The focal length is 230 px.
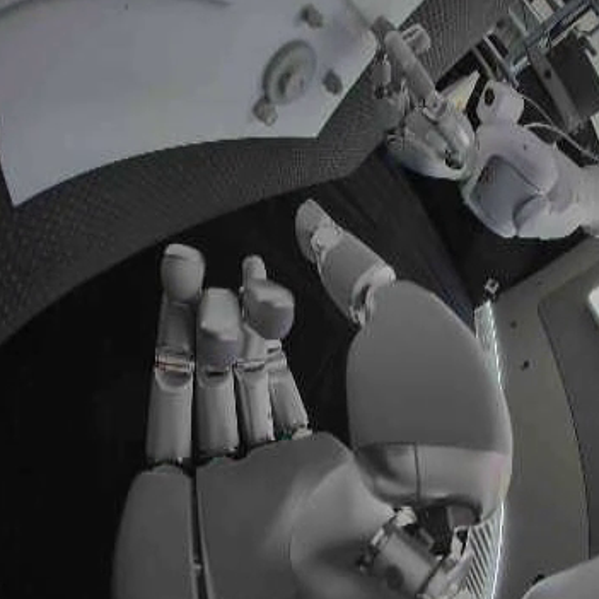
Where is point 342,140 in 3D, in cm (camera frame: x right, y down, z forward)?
(8.9, -27.4, 44.4)

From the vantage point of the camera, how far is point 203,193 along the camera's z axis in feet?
0.895

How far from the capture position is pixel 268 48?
6.06 inches

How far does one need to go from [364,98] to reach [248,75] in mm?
269

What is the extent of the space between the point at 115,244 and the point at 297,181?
37.6 centimetres

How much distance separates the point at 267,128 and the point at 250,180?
8.8 centimetres

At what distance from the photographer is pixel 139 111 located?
0.399 feet

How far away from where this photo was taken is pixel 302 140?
344 millimetres

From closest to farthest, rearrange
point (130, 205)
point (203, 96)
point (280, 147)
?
1. point (203, 96)
2. point (130, 205)
3. point (280, 147)

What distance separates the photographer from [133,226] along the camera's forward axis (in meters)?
0.211

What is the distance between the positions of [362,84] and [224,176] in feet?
0.809

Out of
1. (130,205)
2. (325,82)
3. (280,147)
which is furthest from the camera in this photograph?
(280,147)

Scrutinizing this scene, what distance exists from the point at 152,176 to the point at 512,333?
119.23 inches

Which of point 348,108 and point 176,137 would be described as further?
point 348,108

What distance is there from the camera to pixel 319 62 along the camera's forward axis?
20.6 centimetres

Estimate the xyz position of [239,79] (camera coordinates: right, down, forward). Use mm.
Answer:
(-55, -156, 165)

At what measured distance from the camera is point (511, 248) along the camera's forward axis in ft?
6.285

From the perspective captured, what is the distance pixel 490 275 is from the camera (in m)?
2.217

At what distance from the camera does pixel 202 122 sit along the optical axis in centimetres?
17.7

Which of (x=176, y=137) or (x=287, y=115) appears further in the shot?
(x=287, y=115)

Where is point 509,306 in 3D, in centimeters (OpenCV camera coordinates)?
(246.8, 5.7, 200.9)

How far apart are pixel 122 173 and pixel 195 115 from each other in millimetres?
75

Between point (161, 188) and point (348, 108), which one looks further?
point (348, 108)
